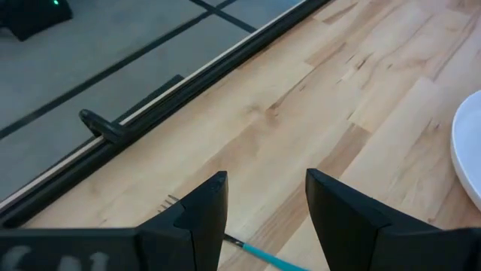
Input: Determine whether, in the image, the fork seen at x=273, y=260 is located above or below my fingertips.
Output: The fork seen at x=273, y=260 appears below the fingertips in the image.
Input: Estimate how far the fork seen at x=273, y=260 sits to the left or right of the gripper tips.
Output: Approximately 1.9 cm right.
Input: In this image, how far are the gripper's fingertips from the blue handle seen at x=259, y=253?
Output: My estimate: 16.3 cm.
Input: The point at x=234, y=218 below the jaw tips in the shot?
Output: Yes.
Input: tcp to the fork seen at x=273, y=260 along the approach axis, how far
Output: The fork seen at x=273, y=260 is 8.7 cm ahead.
